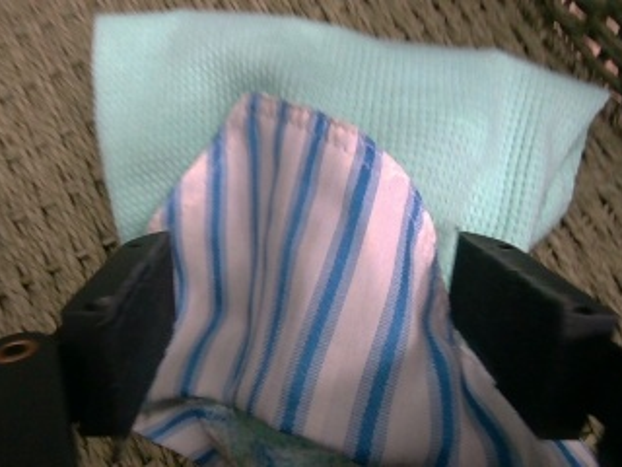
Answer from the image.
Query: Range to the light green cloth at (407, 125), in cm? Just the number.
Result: 13.1
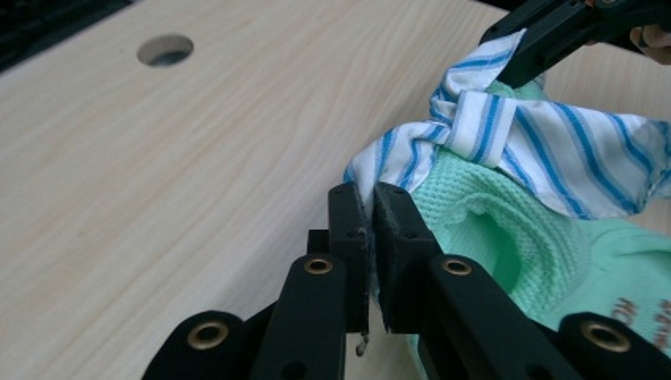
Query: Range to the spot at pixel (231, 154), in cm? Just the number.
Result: 24.8
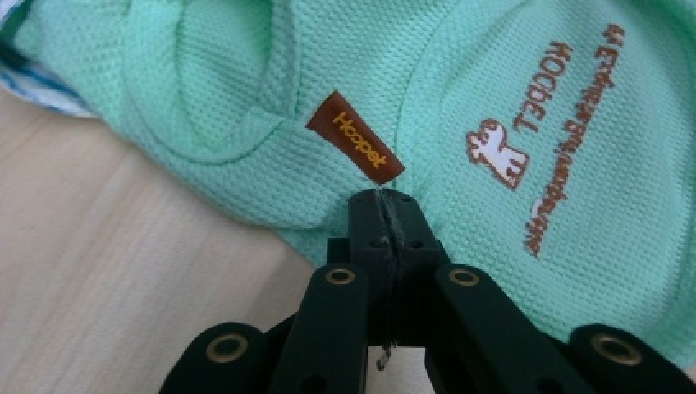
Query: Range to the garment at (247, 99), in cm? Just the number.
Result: 10.1
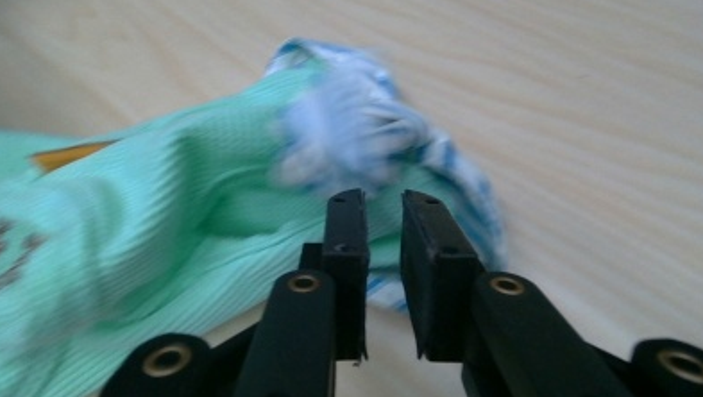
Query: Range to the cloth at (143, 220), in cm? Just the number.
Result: 10.6
